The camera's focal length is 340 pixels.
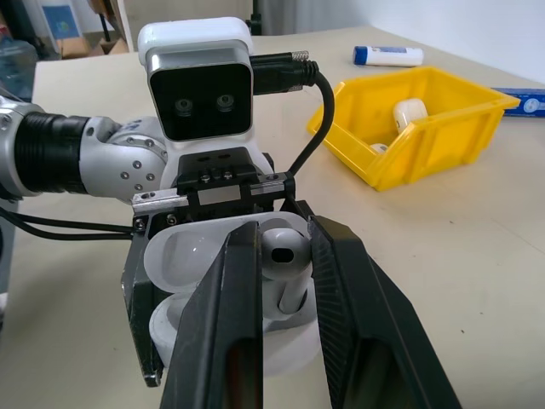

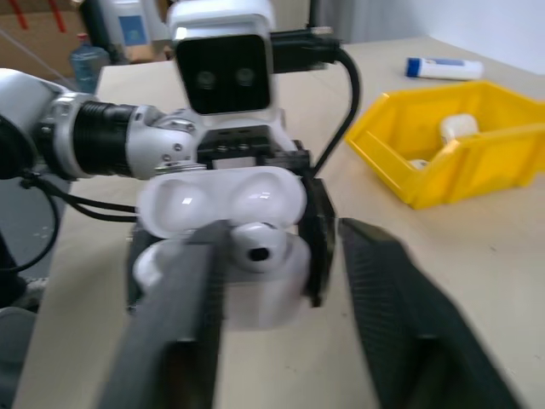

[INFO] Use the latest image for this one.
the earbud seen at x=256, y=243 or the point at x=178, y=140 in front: the earbud seen at x=256, y=243
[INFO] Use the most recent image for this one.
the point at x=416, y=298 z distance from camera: 2.5 in
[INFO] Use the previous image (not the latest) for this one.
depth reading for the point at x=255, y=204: 6.3 in
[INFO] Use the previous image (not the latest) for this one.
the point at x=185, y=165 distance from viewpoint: 6.3 in
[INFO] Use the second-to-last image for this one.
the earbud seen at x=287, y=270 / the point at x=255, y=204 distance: 2.7 in
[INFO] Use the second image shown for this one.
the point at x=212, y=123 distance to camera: 7.2 in
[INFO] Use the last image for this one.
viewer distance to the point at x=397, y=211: 13.2 in
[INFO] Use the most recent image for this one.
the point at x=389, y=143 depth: 15.8 in
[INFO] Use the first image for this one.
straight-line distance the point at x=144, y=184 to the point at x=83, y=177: 1.6 in
